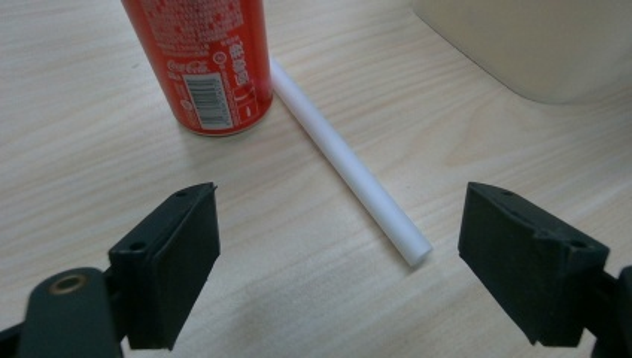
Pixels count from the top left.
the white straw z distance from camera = 15 cm.
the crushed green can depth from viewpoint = No crushed green can in this image.
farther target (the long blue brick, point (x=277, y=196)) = No long blue brick in view.
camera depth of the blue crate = Blue crate not visible.
